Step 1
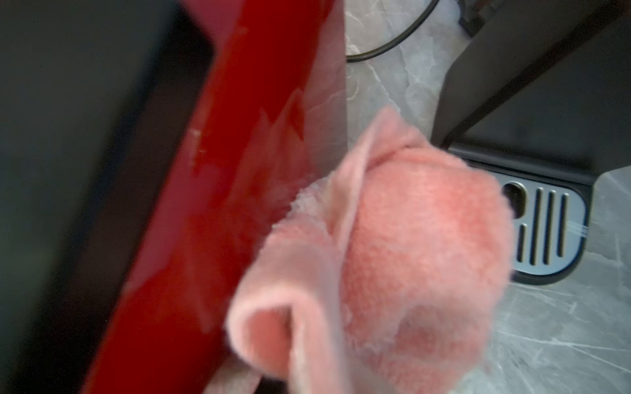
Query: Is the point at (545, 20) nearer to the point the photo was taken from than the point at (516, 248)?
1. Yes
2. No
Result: 1
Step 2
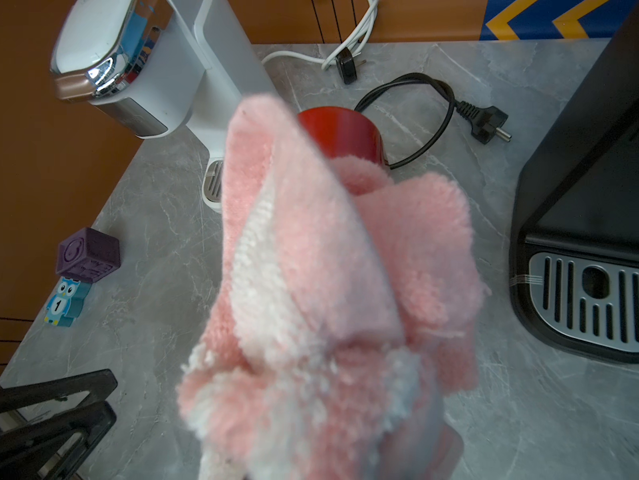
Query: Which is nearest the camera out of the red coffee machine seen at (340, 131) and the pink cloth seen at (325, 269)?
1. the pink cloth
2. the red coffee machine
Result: 1
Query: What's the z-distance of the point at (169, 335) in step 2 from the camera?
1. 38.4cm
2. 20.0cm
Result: 1
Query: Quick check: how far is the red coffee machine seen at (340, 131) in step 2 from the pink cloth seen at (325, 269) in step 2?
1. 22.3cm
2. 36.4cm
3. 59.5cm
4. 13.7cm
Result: 4
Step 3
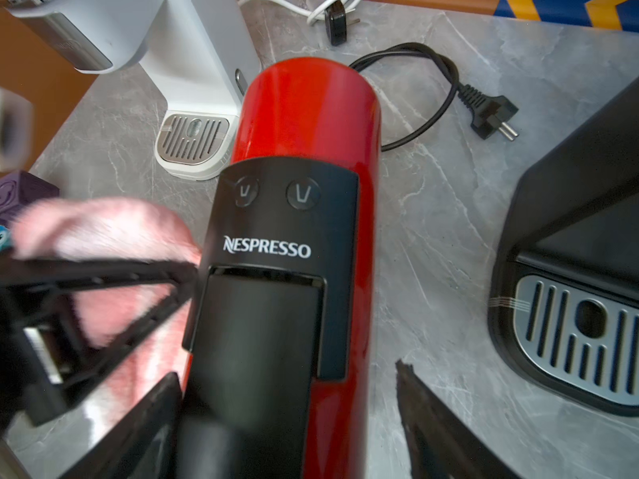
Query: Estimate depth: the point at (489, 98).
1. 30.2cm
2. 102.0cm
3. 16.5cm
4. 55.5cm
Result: 1
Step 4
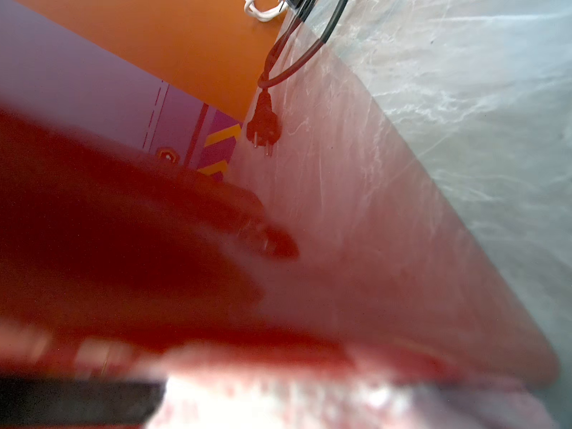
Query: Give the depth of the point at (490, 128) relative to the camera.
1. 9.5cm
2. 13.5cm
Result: 1
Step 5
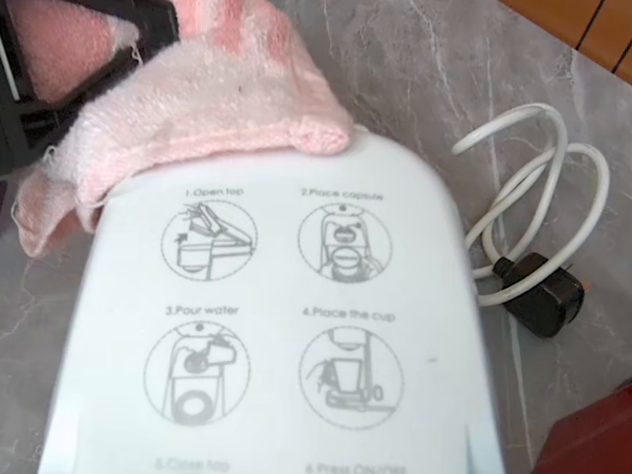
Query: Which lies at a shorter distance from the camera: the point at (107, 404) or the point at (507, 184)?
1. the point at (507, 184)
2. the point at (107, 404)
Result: 2
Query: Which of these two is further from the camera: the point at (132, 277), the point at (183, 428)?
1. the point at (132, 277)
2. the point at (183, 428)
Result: 1
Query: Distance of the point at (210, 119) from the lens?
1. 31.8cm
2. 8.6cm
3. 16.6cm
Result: 3
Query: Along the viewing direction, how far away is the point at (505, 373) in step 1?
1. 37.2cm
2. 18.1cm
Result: 2
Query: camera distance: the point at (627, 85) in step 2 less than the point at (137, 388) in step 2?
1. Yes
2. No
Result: 1
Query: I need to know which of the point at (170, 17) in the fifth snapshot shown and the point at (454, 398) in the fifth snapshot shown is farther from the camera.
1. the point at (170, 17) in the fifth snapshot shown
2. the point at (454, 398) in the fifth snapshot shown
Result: 1
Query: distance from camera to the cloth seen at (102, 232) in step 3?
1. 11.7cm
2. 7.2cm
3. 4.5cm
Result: 1
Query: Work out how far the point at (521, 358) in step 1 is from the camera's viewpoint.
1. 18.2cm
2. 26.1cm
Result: 1
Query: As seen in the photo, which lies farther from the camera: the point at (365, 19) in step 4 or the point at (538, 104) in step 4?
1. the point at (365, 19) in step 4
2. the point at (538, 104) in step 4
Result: 1
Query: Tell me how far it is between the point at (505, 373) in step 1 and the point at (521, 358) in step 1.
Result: 1.7cm.
